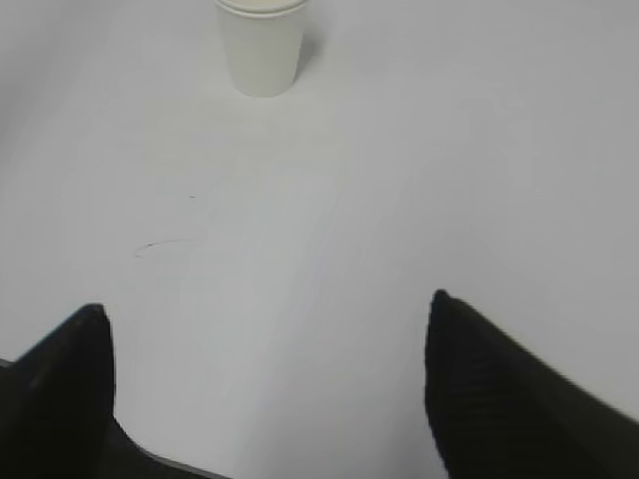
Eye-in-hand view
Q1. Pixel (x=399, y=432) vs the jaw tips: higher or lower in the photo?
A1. In the photo, pixel (x=399, y=432) appears lower than the jaw tips.

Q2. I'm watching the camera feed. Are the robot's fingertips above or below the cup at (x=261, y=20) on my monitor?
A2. The robot's fingertips appear below the cup at (x=261, y=20) in the frame.

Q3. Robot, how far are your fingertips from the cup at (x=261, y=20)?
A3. Distance is 0.326 meters.

